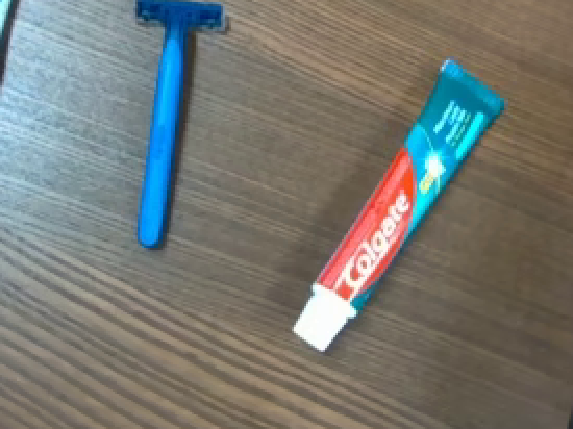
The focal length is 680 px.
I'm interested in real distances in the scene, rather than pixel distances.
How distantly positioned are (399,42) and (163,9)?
113mm

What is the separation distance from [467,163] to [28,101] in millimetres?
206

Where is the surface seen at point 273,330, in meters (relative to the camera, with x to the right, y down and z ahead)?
(-0.006, 0.051, 0.306)

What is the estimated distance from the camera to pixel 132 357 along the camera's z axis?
0.978 feet

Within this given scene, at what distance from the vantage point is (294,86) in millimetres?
315

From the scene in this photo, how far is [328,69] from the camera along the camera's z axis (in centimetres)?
31.8

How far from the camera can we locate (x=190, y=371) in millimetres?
300

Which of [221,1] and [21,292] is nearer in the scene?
[21,292]

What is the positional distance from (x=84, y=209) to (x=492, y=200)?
0.617ft

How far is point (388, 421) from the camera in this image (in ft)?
1.013

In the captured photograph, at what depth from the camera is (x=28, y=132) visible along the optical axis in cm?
29.9

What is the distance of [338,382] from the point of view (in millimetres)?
308

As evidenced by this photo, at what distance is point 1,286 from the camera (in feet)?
0.962

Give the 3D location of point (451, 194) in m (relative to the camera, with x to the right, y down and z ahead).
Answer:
(0.076, -0.010, 0.320)

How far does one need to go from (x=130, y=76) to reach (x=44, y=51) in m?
0.041

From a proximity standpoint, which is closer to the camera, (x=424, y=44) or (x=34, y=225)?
(x=34, y=225)

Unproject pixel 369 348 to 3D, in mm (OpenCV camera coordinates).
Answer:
(37, 59, 310)

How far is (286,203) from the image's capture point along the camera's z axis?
0.311 metres

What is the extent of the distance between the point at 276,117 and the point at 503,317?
0.138 m

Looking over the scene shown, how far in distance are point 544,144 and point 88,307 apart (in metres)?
0.225

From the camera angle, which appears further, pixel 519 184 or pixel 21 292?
pixel 519 184
